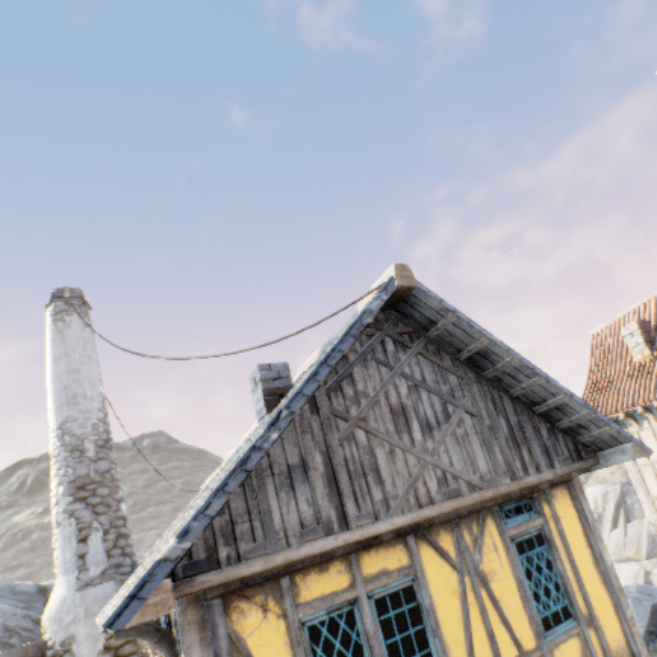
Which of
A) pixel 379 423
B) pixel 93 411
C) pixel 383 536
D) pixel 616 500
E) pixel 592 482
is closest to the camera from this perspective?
pixel 383 536

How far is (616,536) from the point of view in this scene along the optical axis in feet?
130

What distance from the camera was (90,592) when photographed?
7.85 m

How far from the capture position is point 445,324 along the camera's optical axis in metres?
6.34

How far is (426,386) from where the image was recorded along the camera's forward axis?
629cm

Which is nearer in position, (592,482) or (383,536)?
(383,536)

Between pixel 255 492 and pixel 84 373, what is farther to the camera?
pixel 84 373

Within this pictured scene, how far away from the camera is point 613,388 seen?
12868 mm

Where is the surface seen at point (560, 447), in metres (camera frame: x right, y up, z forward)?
(3.50, -1.80, 6.77)

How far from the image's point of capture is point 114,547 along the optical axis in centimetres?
850

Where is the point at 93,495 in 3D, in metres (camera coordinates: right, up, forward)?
(-4.05, -2.97, 8.78)

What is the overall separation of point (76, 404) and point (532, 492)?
8.14 meters

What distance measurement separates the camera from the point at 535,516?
20.7 feet

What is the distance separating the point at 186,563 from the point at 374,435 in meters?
2.40

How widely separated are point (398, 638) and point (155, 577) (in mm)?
2818

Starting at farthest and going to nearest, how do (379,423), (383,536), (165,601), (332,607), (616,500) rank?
(616,500)
(379,423)
(383,536)
(332,607)
(165,601)

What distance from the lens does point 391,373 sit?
20.3 feet

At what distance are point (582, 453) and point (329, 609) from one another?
4525 mm

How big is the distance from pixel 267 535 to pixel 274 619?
838mm

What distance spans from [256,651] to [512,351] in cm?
460

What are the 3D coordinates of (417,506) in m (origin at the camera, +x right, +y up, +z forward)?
(1.05, -2.11, 5.43)

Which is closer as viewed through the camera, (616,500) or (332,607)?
(332,607)

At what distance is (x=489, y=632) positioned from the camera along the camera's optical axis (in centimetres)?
524
